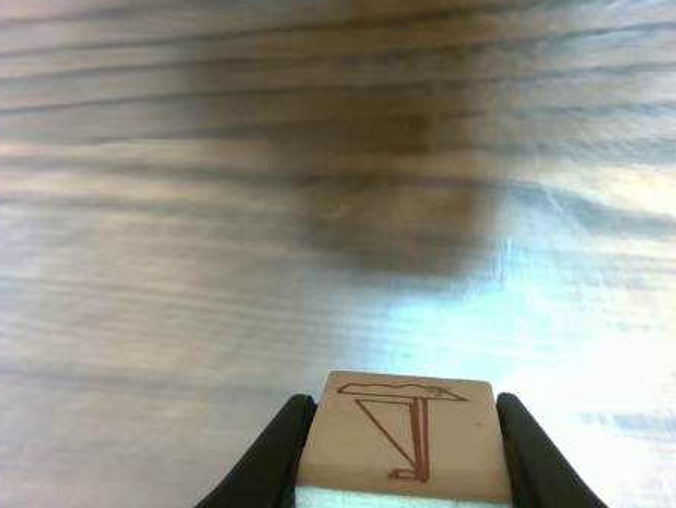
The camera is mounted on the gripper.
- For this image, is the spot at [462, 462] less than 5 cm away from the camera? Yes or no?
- no
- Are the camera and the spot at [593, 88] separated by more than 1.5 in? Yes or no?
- yes
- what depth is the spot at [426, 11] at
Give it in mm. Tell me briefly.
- The z-distance from the camera to the spot at [426, 11] is 78 mm.
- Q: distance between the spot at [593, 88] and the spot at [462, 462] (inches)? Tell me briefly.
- The straight-line distance between the spot at [593, 88] and the spot at [462, 462] is 2.6 in.
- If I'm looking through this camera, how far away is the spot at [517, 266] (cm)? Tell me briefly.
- The z-distance from the camera to the spot at [517, 266] is 10.3 cm.
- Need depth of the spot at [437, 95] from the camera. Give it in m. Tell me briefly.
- In camera coordinates, the spot at [437, 95] has a depth of 0.085 m.
